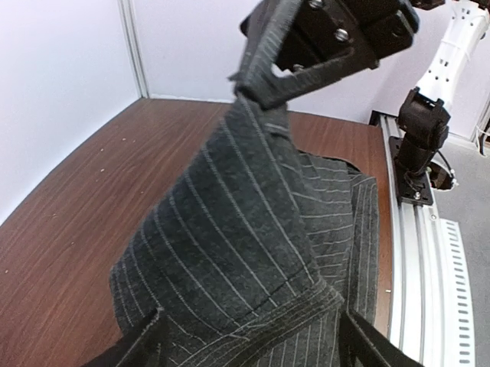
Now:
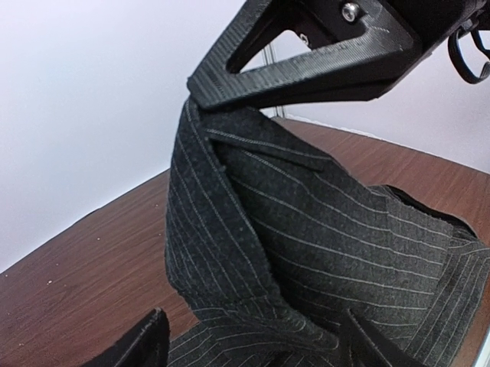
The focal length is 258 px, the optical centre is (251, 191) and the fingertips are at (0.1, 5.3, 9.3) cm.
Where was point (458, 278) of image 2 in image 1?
[357, 203]
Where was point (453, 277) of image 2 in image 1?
[353, 204]
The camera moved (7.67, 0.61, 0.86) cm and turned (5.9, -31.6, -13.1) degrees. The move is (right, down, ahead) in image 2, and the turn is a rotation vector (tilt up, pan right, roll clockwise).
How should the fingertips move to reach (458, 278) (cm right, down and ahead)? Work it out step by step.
In image 1: (357, 203)
Lens distortion: too large to triangulate
Depth ≈ 21.4 cm
Right of the camera ≈ 23.4 cm
Down from the camera ≈ 9.9 cm
Offset = (right, down, depth) − fingertips = (23.4, 9.9, 21.4) − (0.1, 5.3, 9.3) = (23.3, 4.6, 12.1) cm
Between the fingers? no
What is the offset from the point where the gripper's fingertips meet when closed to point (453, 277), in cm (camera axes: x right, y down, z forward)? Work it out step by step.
In image 1: (353, 204)
Lens distortion: too large to triangulate
Depth ≈ 21.8 cm
Right of the camera ≈ 22.8 cm
Down from the camera ≈ 9.8 cm
Offset = (right, down, depth) − fingertips = (22.8, 9.8, 21.8) − (0.1, 5.3, 9.3) = (22.7, 4.5, 12.5) cm
Between the fingers? no
